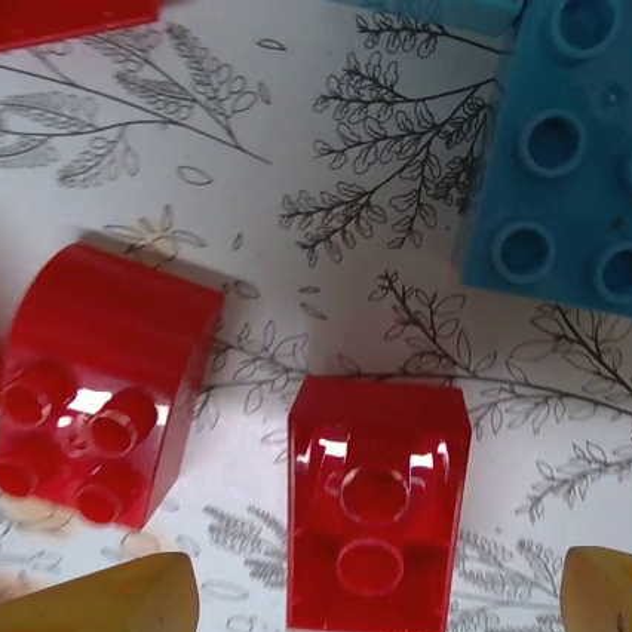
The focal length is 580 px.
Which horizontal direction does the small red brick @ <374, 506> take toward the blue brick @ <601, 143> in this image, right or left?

right

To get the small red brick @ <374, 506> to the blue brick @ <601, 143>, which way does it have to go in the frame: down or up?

up

